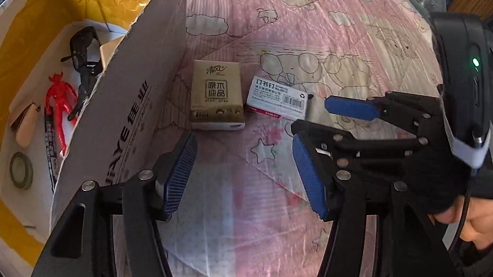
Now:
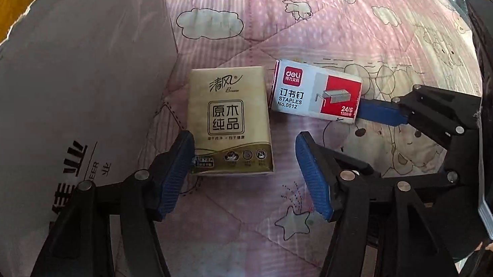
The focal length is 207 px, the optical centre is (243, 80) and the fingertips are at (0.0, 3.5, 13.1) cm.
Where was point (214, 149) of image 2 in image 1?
[209, 106]
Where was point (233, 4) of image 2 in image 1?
[221, 11]
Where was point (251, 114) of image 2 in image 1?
[232, 89]
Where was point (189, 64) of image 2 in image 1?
[193, 51]
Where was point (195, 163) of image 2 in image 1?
[196, 115]
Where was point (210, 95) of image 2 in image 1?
[207, 75]
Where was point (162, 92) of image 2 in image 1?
[177, 69]
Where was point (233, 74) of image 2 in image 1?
[221, 65]
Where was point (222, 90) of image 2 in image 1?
[214, 73]
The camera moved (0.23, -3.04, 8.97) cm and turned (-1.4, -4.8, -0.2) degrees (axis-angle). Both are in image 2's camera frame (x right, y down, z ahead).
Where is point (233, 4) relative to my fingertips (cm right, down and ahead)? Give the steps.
In image 1: (221, 11)
Lens distortion: small
With the camera's turn undone = (221, 11) rotated by (1.4, 4.8, 0.2) degrees = (239, 6)
Parallax in x = 239 - 233 = 6 px, too small to triangulate
Estimated depth ≈ 21.2 cm
Right of the camera ≈ -1.1 cm
Down from the camera ≈ -8.3 cm
From the fingertips = (right, down, depth) - fingertips = (-1.1, -8.3, 21.2) - (0.0, 3.5, 13.1) = (-1.1, -11.8, 8.1) cm
Between the fingers? no
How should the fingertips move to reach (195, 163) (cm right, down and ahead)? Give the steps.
In image 1: (196, 115)
Lens distortion: too large to triangulate
Estimated depth ≈ 11.1 cm
Right of the camera ≈ -2.8 cm
Down from the camera ≈ 4.8 cm
From the fingertips = (right, down, depth) - fingertips = (-2.8, 4.8, 11.1) - (0.0, 3.5, 13.1) = (-2.8, 1.3, -2.0) cm
Between the fingers? maybe
